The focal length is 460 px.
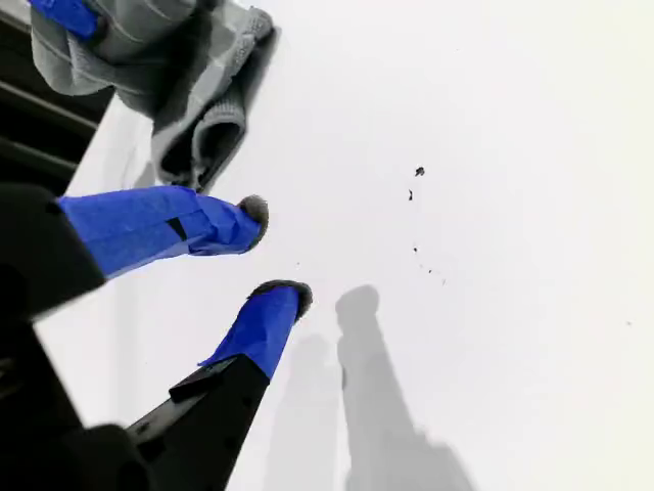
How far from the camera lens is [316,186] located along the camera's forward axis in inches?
8.27

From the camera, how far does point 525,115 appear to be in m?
0.141

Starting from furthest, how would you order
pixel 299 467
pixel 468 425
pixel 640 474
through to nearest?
pixel 299 467 > pixel 468 425 > pixel 640 474

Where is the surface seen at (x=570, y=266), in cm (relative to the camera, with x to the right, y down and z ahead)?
(6.0, 0.5, 11.6)

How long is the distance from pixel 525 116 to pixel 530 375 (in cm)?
7.7

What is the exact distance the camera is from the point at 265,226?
23.2 cm

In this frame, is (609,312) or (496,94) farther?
(496,94)

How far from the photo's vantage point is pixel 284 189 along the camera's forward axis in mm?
232

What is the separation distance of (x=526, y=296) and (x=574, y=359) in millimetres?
20

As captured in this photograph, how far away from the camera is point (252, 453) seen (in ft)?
0.601

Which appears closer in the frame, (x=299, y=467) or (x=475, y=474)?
(x=475, y=474)

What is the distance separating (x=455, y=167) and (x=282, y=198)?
3.91 inches

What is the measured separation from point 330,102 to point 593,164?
0.134 m

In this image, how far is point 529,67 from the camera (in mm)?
144

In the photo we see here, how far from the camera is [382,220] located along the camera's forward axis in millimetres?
172

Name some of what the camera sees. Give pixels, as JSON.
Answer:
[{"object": "towel", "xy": [199, 114]}]

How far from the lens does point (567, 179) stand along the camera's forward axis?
125 millimetres

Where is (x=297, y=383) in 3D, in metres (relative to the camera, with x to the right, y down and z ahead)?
(-0.013, 0.053, 0.177)
